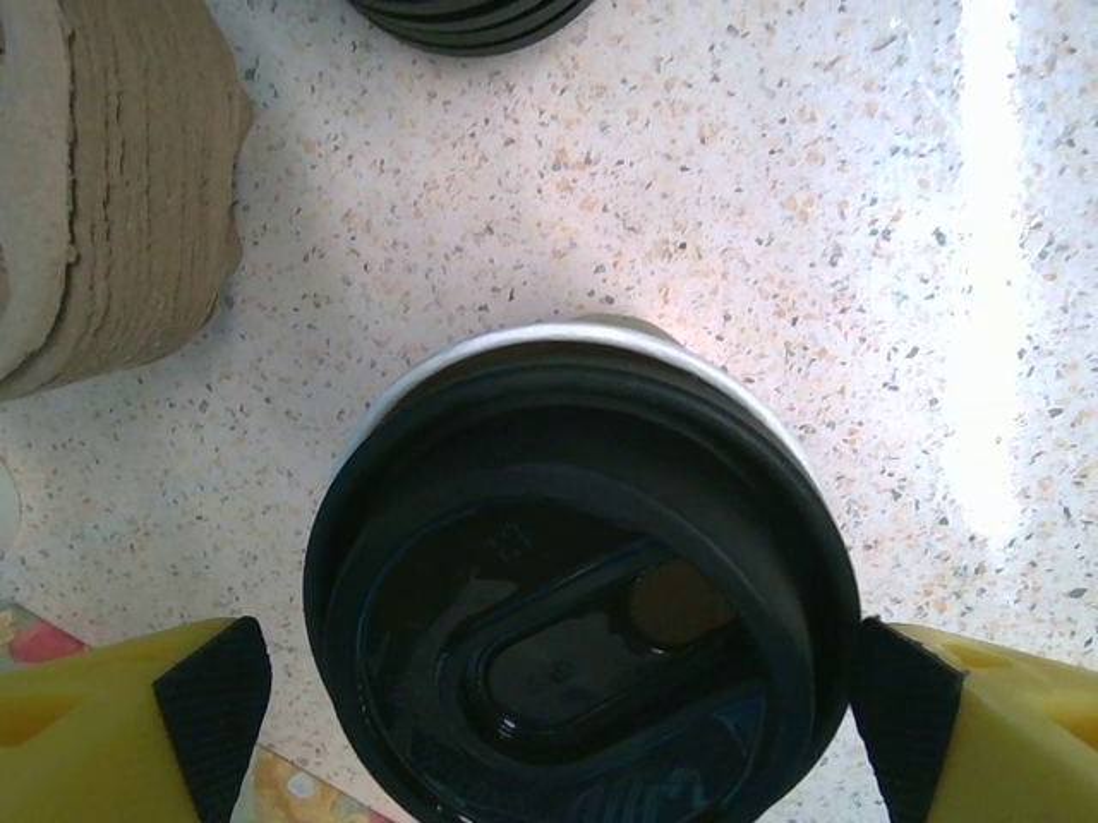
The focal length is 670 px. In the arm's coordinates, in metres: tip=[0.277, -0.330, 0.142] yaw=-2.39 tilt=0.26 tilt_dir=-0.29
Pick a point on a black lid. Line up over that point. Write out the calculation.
Black lid: pixel (575, 583)
Going straight down, the gripper lands at: (559, 647)
Gap right in the picture ≈ 0.002 m
Gap up in the picture ≈ 0.011 m
Picture right, in the arm's axes = (cos(yaw), sin(yaw)) = (cos(-2.39), sin(-2.39)) = (-0.731, -0.683)
Picture up, in the arm's axes = (-sin(yaw), cos(yaw)) = (0.683, -0.731)
Move = gap right × picture right + gap up × picture up = 0.002 × (-0.731, -0.683) + 0.011 × (0.683, -0.731) = (0.006, -0.009) m
Goal = tip + move = (0.277, -0.330) + (0.006, -0.009) = (0.283, -0.339) m
Length of the move = √(0.006² + (-0.009)²) = 0.011 m
Already lined up (within 0.02 m)? 0.011 < 0.02, so yes
